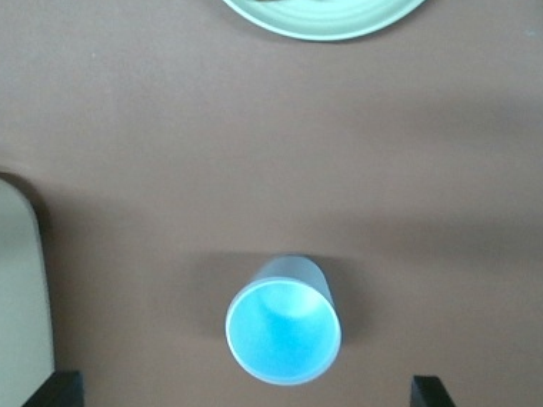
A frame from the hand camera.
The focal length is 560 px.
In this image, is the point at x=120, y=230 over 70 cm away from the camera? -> No
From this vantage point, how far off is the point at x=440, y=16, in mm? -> ~392 mm
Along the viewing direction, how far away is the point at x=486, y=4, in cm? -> ~38.7 cm
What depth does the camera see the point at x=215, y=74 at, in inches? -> ~16.5 in
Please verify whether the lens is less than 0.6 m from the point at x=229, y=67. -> Yes
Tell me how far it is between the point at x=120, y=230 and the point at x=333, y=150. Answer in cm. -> ~18.6 cm
